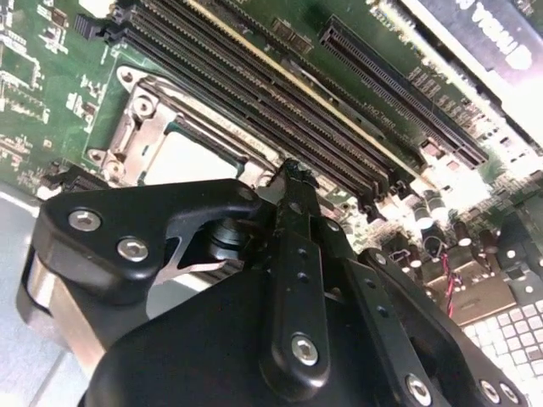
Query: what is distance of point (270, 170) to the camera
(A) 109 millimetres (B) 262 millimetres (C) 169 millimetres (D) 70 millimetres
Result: C
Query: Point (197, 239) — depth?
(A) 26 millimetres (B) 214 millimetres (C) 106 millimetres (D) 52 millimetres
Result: C
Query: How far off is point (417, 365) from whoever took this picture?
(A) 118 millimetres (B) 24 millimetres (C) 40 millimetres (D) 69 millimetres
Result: D
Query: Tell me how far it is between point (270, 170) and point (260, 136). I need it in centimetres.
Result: 1.8 centimetres.
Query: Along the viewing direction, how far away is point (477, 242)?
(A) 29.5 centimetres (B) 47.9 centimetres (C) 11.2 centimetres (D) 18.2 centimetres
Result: D
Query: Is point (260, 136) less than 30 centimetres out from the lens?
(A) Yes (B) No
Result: A
